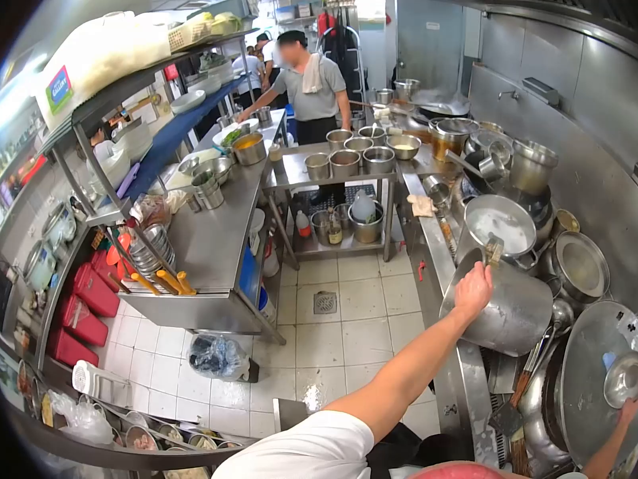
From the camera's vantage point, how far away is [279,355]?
1.446 m

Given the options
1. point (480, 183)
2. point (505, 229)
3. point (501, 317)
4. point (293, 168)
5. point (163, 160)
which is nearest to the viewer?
point (501, 317)

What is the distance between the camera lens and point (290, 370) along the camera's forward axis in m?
1.397

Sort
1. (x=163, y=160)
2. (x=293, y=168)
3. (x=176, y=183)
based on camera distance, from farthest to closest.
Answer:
(x=293, y=168)
(x=176, y=183)
(x=163, y=160)

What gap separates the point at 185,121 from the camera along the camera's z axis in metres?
0.943

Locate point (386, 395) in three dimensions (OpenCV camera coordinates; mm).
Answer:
(77, 194, 253)

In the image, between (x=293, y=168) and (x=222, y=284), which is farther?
(x=293, y=168)

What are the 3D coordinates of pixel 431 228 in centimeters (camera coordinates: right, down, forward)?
(43.9, -4.3, 90.0)

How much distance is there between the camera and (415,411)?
1.085m

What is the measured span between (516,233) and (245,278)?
117.3 centimetres

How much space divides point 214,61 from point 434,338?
76.36 inches

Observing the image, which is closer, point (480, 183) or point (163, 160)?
point (163, 160)

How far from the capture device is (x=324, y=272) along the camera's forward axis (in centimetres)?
178.9

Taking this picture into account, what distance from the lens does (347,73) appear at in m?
2.291

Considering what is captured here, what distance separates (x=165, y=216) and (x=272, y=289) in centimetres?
82.9

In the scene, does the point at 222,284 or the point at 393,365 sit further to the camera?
the point at 222,284

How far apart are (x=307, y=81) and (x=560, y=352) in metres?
1.925

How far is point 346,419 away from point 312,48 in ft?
16.742

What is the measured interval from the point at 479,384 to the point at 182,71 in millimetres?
3738

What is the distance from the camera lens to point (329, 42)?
211.4cm

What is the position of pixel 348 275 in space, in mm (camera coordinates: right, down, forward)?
(211, 262, 1762)

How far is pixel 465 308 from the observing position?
0.410 meters

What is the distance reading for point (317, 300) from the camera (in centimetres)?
169.6
